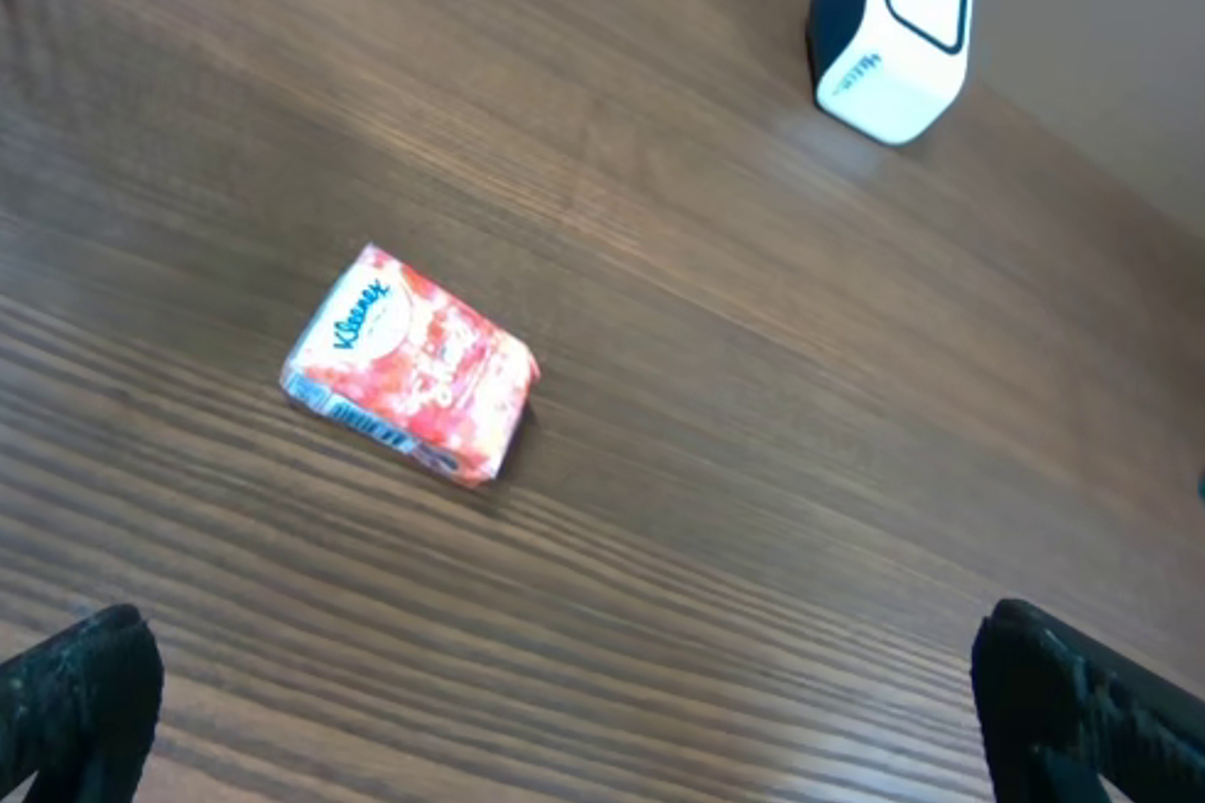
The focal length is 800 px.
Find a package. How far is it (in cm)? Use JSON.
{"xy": [408, 367], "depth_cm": 24.8}
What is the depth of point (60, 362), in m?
0.229
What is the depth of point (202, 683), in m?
0.213
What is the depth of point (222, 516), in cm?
23.3
